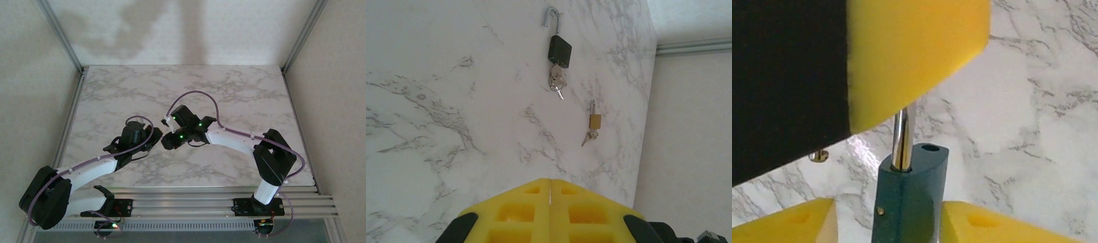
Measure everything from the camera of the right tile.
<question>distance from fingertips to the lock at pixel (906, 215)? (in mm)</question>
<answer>Roughly 7 mm.</answer>
